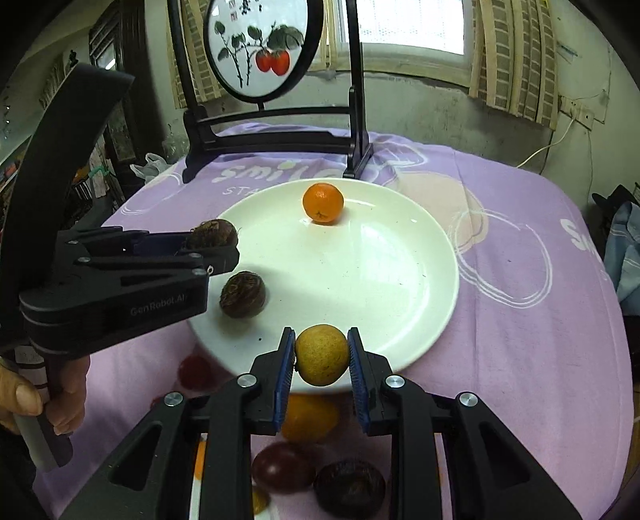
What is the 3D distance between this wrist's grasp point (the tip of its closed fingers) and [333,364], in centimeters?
3.1

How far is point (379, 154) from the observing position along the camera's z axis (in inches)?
15.97

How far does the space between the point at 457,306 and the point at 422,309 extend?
0.130ft

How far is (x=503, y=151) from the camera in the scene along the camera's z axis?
68.8 centimetres

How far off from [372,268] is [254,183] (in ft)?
0.783

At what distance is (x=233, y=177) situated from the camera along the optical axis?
1.283 feet

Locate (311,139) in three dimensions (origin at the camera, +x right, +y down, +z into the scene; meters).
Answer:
(-0.017, -0.222, 0.369)

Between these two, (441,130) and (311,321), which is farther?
(441,130)

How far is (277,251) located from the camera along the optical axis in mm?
259

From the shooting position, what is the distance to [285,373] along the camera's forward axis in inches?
3.29

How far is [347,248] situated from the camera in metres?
0.254

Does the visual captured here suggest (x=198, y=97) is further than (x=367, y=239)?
Yes

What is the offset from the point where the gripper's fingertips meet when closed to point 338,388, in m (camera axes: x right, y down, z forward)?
(0.009, 0.032, 0.006)

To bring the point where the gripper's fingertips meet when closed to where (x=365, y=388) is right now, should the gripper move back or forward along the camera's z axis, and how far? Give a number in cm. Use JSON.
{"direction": "back", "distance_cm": 5.6}

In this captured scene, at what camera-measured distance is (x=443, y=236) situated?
0.710 ft

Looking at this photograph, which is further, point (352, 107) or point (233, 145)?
point (233, 145)

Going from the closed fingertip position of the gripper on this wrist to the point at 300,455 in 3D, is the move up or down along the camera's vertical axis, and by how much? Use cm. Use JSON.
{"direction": "down", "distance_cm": 7.1}

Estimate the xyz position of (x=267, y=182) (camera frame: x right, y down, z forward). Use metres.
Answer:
(-0.083, -0.138, 0.357)

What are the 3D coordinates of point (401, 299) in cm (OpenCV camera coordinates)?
(7.0, 2.3, 20.6)

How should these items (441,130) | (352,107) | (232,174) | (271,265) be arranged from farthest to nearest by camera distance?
(441,130)
(232,174)
(352,107)
(271,265)

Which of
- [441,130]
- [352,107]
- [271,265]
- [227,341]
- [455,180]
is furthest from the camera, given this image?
[441,130]

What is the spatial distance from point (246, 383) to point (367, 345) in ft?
0.412

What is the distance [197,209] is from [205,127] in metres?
0.240

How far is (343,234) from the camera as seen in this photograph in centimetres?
26.8

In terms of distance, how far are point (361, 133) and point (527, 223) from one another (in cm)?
27.8

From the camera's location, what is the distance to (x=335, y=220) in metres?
0.285

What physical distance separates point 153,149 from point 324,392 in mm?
1681
